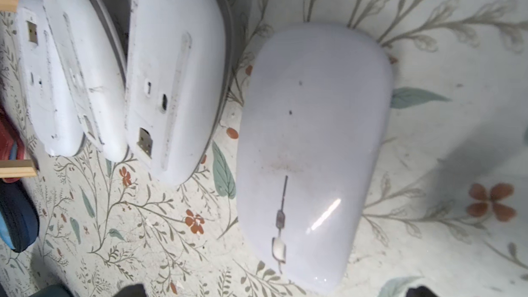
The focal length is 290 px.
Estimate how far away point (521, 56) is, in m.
0.085
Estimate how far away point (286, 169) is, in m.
0.112
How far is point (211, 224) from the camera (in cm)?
18.8
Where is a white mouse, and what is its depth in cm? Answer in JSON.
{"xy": [320, 91], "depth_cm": 10.1}
